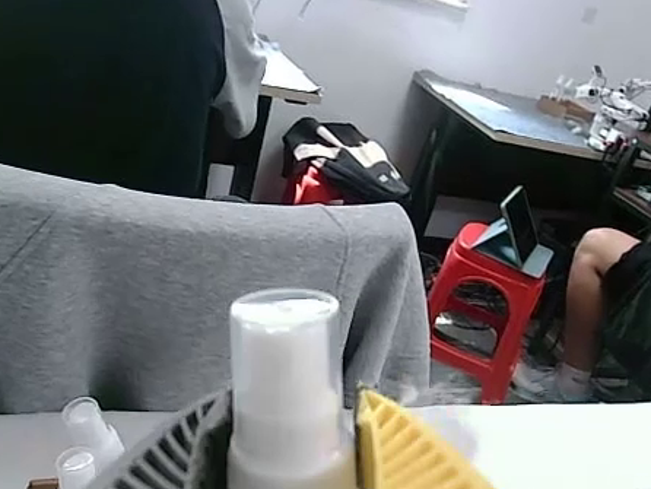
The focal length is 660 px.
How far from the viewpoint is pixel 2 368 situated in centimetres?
50.6

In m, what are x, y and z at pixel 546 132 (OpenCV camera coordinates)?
(0.626, -0.317, 1.903)

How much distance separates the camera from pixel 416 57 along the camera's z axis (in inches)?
91.61

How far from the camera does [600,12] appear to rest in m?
2.43

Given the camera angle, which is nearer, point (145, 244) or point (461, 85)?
point (145, 244)

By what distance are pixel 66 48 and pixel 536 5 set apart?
2002mm

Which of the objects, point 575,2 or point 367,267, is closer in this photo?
point 367,267

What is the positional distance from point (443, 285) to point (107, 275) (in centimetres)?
113.8

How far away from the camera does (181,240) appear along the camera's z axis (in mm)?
503

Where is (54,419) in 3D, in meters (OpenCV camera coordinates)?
(-0.219, 0.141, 0.524)

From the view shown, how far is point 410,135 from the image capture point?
244.9 cm

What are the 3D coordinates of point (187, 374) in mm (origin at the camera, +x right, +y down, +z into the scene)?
(-115, 109, 545)

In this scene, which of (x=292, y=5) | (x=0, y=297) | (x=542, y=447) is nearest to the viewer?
(x=0, y=297)

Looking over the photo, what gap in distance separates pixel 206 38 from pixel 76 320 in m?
0.44

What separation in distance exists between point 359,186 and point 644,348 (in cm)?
80.8

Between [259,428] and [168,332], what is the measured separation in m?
0.43

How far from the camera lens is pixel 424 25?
7.484 ft

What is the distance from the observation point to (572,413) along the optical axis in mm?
706

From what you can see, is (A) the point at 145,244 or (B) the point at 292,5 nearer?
(A) the point at 145,244

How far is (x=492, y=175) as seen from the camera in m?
2.23

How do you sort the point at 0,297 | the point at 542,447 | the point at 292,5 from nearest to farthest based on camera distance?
the point at 0,297 → the point at 542,447 → the point at 292,5

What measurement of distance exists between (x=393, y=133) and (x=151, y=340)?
200.4cm

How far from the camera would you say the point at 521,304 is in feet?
4.74
